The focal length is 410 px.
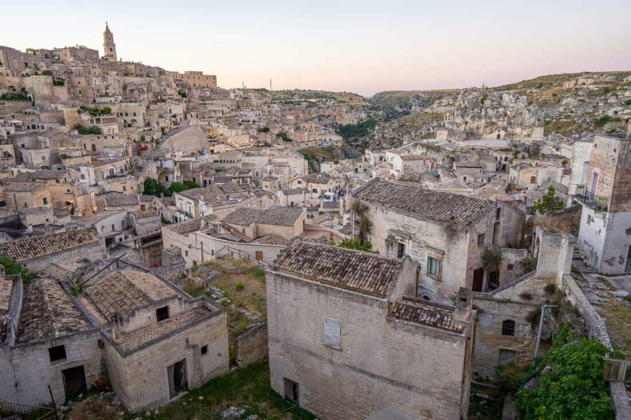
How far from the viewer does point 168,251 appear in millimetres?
26359

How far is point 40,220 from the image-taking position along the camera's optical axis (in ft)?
100.0

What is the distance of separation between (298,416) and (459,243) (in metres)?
8.66

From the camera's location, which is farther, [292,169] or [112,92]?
[112,92]

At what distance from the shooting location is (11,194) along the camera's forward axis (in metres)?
35.2

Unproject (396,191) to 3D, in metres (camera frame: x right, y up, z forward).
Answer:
(3.80, 0.89, 19.56)

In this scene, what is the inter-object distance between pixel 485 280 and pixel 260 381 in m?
9.76

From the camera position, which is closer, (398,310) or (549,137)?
(398,310)

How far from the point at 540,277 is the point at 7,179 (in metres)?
45.9

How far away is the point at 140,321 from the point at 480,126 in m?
75.3

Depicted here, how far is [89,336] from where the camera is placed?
12.6 m

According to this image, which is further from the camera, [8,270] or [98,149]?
[98,149]

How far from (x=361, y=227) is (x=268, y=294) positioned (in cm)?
791

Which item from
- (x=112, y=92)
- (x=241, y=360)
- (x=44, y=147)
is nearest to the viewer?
(x=241, y=360)

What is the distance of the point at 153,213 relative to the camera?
36.2 meters

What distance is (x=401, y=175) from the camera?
172 feet

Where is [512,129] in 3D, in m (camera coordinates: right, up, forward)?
(34.53, 14.07, 72.69)

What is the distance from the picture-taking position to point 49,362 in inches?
475

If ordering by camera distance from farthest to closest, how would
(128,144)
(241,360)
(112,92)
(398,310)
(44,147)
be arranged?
(112,92) > (128,144) > (44,147) > (241,360) > (398,310)

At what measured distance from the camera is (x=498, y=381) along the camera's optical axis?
1493cm

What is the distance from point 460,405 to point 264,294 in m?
10.9

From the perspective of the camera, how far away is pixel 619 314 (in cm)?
1259

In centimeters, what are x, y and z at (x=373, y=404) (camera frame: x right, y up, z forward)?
(170, -571, 1214)
